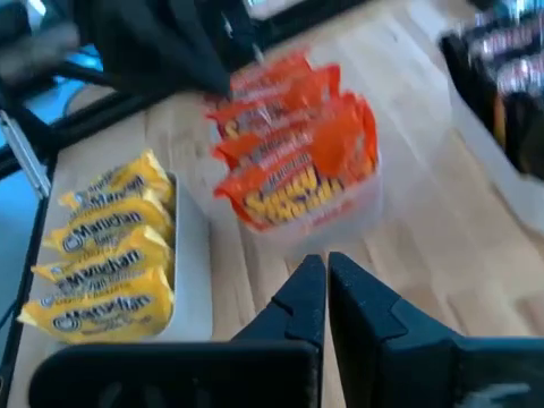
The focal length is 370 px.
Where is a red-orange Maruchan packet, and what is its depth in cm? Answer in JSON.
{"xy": [275, 188], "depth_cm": 30.5}
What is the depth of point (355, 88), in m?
0.511
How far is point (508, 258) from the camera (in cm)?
32.8
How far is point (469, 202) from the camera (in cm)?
36.9
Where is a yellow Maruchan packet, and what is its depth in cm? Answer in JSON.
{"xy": [115, 315], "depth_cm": 31.9}
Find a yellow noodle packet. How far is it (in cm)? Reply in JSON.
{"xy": [99, 228], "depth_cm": 37.1}
